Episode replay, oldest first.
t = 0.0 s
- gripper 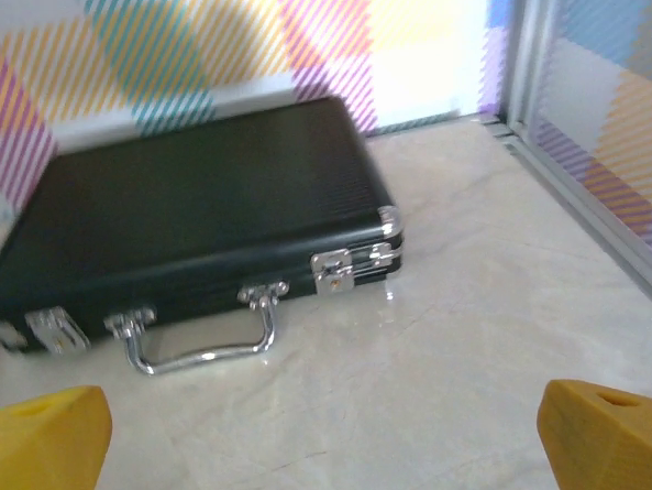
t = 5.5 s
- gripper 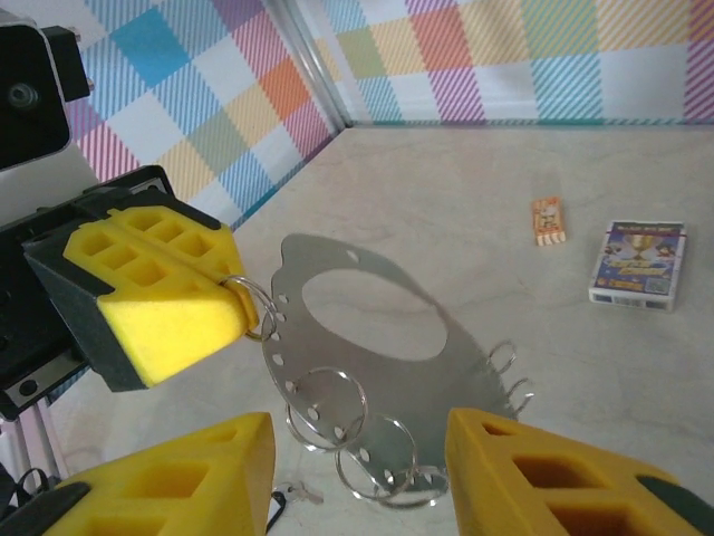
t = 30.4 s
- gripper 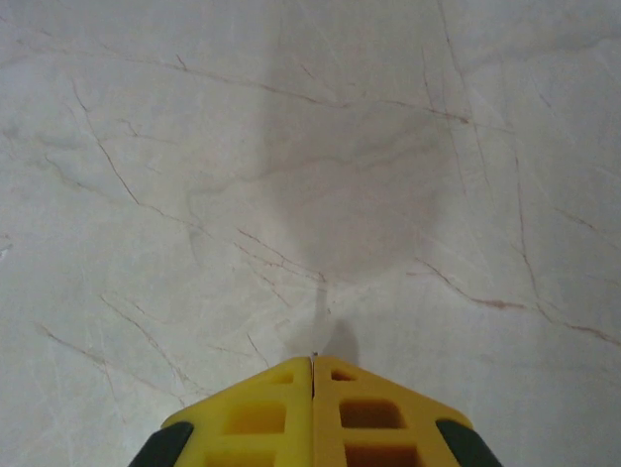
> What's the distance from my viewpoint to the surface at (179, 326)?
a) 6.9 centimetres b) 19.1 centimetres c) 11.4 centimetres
c)
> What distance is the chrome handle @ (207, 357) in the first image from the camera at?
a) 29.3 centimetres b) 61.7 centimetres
a)
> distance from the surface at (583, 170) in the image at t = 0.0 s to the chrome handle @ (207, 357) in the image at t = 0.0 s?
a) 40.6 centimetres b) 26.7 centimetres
a)
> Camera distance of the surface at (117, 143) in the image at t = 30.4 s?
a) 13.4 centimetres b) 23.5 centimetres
a)
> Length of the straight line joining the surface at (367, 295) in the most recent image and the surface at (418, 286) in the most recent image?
1.4 centimetres
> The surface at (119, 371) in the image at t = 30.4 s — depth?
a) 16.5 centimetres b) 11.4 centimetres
b)
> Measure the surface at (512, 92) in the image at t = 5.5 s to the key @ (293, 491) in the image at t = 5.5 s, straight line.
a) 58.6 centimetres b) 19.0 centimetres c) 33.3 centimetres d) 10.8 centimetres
a)
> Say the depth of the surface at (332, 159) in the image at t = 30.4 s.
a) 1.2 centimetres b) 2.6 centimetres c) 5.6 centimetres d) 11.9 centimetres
d)
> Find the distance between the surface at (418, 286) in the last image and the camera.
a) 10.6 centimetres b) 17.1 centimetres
a)
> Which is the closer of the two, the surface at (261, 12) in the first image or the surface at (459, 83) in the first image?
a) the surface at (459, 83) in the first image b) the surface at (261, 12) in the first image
b)
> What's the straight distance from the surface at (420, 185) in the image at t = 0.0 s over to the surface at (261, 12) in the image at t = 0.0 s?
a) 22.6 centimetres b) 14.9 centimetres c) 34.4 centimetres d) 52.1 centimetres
a)
